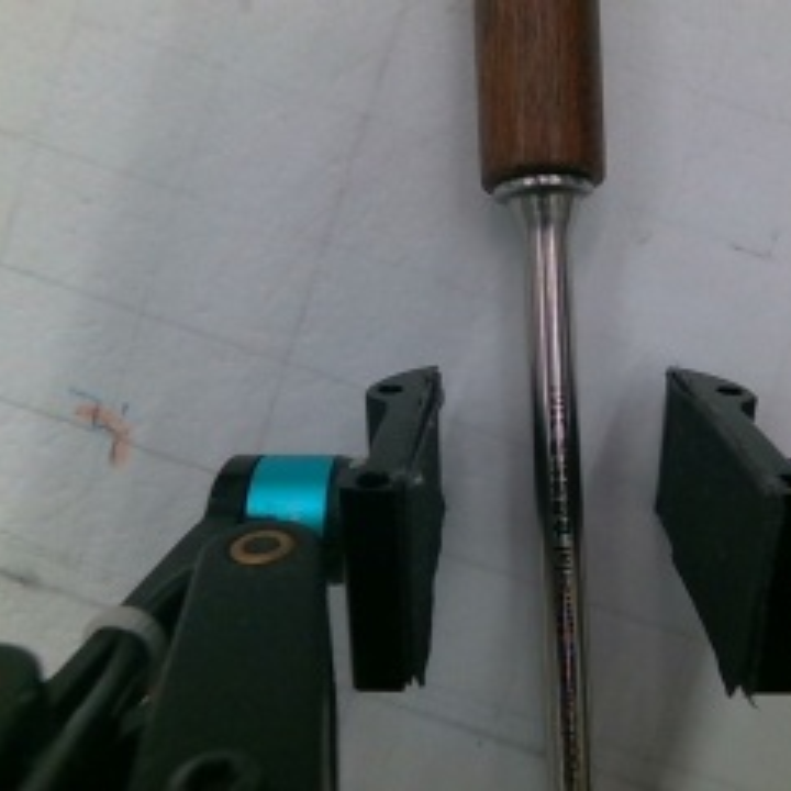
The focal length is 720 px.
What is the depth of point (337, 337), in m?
0.11
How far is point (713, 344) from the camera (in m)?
0.11
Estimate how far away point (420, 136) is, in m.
0.11
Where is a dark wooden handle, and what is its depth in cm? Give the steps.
Location: (535, 34)
Edge pixels: (481, 95), (602, 90)
Size in pixels = sqrt((602 - 481)^2 + (95 - 90)^2) = 121 px
Physical size ≈ 1.6 cm
Distance = focal length * physical size / size in pixels = 720 * 1.6 / 121 = 9.5 cm
